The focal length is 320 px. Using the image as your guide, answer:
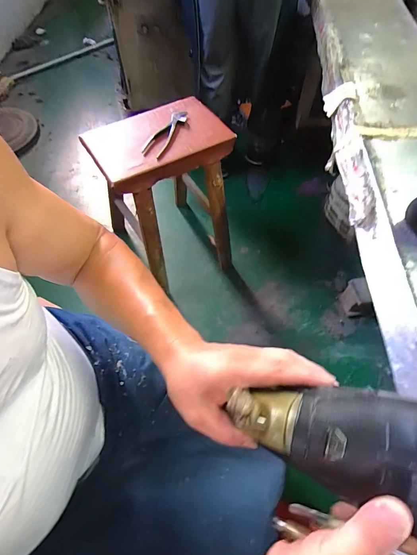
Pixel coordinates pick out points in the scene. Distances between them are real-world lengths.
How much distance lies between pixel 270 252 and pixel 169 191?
523 mm

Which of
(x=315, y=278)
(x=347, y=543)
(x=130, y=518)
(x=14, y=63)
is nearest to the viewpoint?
(x=347, y=543)

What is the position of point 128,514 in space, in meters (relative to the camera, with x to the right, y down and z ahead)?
(-0.106, 0.317, 0.424)

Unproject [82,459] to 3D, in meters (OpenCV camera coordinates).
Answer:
(-0.163, 0.236, 0.412)

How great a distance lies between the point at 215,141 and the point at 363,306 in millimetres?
707

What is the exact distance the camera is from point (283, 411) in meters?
0.244

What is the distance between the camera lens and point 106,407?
47.5 cm

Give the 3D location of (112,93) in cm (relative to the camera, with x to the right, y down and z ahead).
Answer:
(-57.9, -111.2, 191.1)

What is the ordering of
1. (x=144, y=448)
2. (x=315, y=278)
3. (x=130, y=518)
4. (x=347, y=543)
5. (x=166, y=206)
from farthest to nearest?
(x=166, y=206) → (x=315, y=278) → (x=144, y=448) → (x=130, y=518) → (x=347, y=543)

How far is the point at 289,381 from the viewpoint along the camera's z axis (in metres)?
0.266

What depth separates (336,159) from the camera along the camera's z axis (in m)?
0.590

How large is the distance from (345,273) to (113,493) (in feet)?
3.202

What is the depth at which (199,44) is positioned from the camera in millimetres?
1281

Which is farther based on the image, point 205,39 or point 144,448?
point 205,39

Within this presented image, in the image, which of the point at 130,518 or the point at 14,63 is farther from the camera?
the point at 14,63

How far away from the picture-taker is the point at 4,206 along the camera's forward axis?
0.264 metres

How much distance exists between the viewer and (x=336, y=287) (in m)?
1.120

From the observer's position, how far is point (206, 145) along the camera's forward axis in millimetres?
820

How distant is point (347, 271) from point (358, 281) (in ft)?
0.262

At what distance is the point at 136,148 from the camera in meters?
0.804

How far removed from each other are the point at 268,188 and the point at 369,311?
74.3cm

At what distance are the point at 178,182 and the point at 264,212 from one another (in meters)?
0.402
